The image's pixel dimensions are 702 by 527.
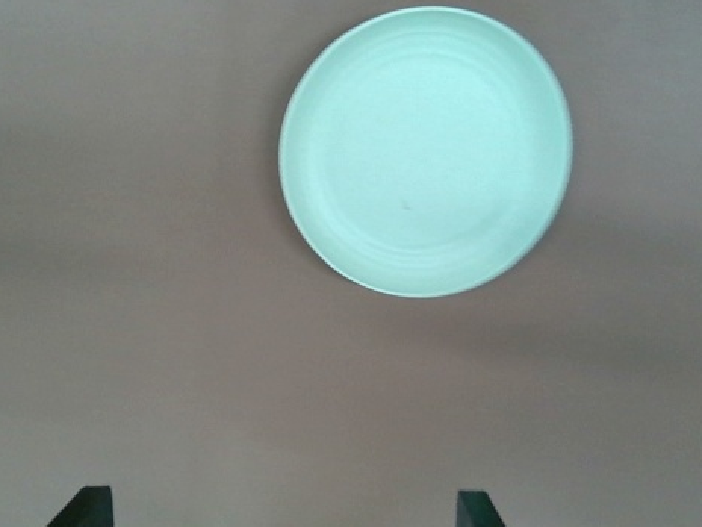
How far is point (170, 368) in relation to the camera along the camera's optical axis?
0.552 m

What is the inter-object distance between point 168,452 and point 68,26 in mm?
400

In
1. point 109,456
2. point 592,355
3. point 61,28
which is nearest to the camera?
point 61,28

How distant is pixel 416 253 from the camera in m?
0.506

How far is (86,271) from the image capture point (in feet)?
1.710

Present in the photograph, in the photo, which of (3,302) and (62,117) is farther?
(3,302)

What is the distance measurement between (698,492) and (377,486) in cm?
32.5

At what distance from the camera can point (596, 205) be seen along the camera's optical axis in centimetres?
50.1

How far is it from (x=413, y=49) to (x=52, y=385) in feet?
1.496

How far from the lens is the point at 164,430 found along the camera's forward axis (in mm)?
575

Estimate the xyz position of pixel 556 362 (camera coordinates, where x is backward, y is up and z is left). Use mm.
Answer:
(-547, -92, -190)

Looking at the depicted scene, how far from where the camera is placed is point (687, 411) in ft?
1.843

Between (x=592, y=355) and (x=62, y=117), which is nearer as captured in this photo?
(x=62, y=117)

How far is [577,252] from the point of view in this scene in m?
0.514

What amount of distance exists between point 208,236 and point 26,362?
0.228 metres

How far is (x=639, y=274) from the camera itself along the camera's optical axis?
1.705 feet

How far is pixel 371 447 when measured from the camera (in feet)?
1.897

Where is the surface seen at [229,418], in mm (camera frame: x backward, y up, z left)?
(-569, -154, 121)

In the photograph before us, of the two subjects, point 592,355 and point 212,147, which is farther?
point 592,355

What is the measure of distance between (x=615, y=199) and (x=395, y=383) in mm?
252

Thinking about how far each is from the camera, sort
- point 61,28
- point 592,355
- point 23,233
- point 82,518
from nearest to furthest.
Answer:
1. point 82,518
2. point 61,28
3. point 23,233
4. point 592,355

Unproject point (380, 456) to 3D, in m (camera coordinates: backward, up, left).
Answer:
(-0.581, -0.194, -0.029)

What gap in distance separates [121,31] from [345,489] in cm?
47.1
